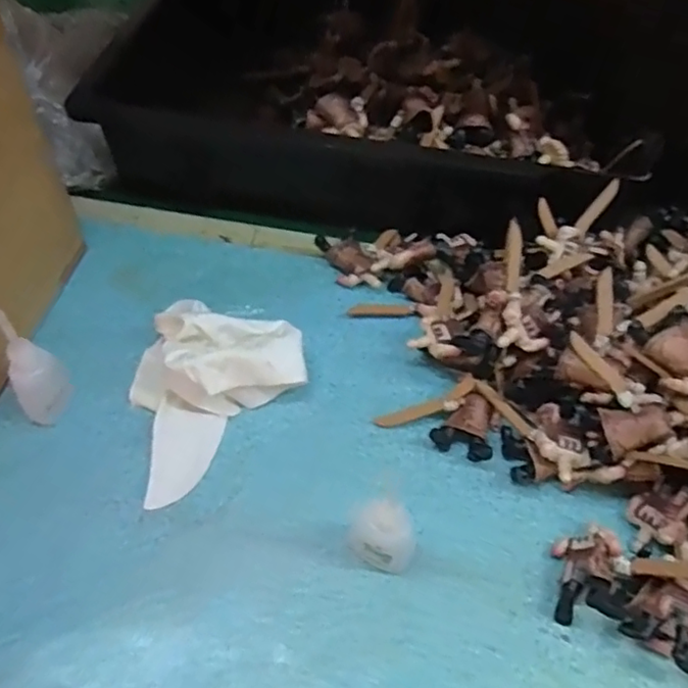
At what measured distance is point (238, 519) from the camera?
1.236 feet

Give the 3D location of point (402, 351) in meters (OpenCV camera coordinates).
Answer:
(0.041, 0.005, 0.445)

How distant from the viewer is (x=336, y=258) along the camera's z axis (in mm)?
480

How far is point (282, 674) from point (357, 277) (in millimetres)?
268

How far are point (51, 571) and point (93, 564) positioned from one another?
22 mm

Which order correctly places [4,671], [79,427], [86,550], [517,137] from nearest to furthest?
[4,671] → [86,550] → [79,427] → [517,137]

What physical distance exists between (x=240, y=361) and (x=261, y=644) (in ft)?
0.528

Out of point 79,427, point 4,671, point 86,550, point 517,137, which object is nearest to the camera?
point 4,671

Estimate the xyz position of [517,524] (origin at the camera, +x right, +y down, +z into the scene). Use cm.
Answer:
(10.4, 10.8, 38.0)

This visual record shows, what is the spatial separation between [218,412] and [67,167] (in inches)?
10.02

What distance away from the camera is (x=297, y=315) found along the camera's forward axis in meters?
0.467

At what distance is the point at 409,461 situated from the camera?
1.312ft

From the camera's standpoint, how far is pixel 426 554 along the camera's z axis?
1.193ft

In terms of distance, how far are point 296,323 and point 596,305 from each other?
0.204 meters

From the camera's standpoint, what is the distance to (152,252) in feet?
1.640

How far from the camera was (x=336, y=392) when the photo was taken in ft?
1.400

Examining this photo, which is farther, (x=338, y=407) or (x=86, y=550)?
(x=338, y=407)

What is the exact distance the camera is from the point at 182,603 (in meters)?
0.346

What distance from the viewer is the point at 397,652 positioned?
1.096ft

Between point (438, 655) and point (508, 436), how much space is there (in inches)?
5.41

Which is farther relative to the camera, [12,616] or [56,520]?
[56,520]

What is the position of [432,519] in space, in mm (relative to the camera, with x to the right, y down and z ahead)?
(53, 105, 377)

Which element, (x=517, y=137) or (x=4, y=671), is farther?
(x=517, y=137)
